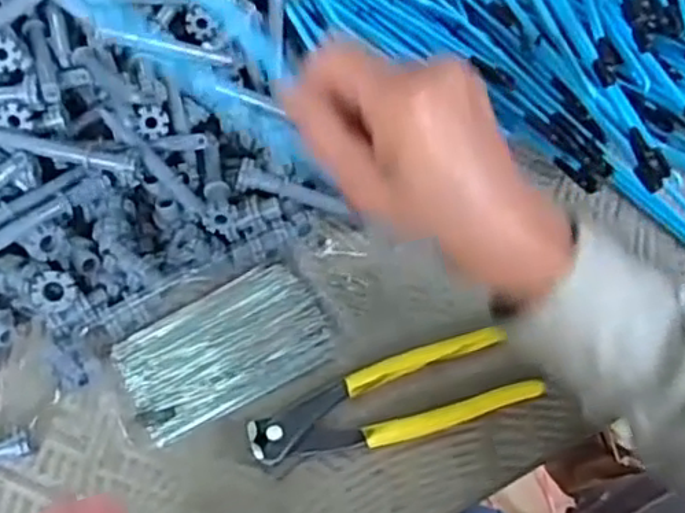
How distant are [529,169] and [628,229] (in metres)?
0.079

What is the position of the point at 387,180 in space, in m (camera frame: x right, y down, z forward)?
(0.018, -0.031, 0.322)

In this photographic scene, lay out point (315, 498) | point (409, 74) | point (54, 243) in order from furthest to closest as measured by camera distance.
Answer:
point (54, 243)
point (315, 498)
point (409, 74)

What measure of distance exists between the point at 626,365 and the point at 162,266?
289 mm

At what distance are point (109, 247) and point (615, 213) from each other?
0.325 metres

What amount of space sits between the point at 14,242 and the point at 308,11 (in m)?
0.246

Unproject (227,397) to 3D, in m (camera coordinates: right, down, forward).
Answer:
(-0.069, 0.084, 0.475)

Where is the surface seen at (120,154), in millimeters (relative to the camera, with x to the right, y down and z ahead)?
(-138, -63, 498)

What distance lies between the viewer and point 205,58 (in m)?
0.537

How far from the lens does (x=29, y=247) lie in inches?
19.16

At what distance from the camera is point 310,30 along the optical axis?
550 millimetres

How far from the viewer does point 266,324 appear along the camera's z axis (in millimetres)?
496

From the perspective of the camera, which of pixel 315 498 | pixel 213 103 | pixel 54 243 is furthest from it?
pixel 213 103

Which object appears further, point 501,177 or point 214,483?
point 214,483

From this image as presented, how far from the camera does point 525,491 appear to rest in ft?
3.281

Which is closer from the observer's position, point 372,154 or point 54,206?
point 372,154

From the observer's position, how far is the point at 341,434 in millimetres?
451

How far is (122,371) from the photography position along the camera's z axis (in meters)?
0.481

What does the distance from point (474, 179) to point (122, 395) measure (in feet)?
0.857

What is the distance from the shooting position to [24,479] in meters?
0.456

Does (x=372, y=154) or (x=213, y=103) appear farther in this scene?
(x=213, y=103)

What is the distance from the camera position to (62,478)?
1.491 ft

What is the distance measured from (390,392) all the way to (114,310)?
0.178 metres
